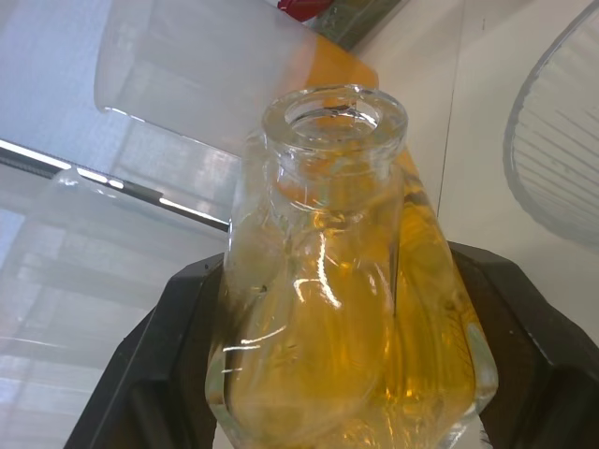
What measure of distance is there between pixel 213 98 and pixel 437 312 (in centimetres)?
31.1

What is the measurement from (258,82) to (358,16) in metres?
0.194

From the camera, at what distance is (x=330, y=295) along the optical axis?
6.8 cm

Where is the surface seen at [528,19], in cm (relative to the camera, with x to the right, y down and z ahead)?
(14.6, -13.0, 23.1)

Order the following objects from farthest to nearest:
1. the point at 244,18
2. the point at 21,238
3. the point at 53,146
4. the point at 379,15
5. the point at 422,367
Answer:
the point at 53,146, the point at 379,15, the point at 244,18, the point at 21,238, the point at 422,367

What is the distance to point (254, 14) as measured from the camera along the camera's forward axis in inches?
13.28

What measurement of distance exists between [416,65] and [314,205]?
322 mm

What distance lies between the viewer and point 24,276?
0.898 feet

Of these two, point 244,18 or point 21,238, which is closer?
point 21,238

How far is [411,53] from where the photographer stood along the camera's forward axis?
0.358 m

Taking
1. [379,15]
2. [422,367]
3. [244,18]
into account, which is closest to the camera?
[422,367]

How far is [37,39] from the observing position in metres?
0.620

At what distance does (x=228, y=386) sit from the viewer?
0.064 m

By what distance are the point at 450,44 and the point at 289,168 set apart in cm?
29.0

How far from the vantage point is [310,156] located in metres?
0.078

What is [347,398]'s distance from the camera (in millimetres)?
61

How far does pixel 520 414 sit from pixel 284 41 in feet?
1.157

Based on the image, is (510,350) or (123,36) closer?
(510,350)

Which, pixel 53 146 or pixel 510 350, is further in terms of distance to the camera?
pixel 53 146

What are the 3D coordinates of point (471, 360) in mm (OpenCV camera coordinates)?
(30, 24, 64)

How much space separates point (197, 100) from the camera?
1.079 feet

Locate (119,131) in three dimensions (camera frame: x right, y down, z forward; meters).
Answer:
(-0.328, -0.170, 0.672)
